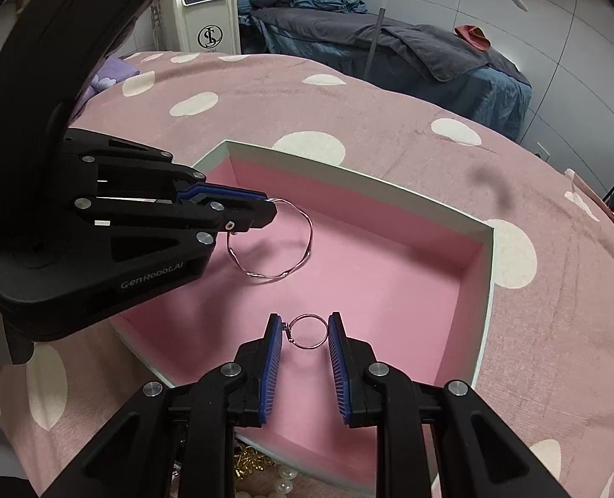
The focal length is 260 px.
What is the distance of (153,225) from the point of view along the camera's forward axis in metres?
0.086

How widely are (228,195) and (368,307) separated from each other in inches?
4.04

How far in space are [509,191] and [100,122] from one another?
57.3cm

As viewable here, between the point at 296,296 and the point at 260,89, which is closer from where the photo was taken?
the point at 296,296

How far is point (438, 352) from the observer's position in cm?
13.2

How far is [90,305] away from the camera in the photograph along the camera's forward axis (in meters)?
0.053

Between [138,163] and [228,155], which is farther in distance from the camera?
[228,155]

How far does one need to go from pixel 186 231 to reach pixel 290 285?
3.41 inches

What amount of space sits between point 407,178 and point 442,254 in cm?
8.7

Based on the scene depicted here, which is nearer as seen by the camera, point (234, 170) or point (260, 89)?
point (234, 170)

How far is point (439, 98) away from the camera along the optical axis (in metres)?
0.584

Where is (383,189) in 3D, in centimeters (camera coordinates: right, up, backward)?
(4.5, 3.6, -15.0)

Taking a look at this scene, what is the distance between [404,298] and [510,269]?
0.098m

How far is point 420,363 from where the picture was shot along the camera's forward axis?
129mm

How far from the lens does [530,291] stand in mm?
144

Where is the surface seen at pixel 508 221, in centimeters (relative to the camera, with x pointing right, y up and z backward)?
(17.9, 2.5, -18.2)

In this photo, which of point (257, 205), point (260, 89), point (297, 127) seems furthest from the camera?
point (260, 89)

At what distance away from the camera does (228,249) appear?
17.9 centimetres

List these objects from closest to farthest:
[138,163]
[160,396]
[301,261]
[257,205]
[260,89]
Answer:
1. [160,396]
2. [138,163]
3. [257,205]
4. [301,261]
5. [260,89]

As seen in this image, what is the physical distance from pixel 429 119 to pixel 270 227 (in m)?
0.252

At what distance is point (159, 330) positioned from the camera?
0.144 m

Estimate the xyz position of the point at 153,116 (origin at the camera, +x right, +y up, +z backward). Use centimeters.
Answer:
(-21.8, 19.0, -29.1)

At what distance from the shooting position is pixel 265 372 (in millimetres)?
80
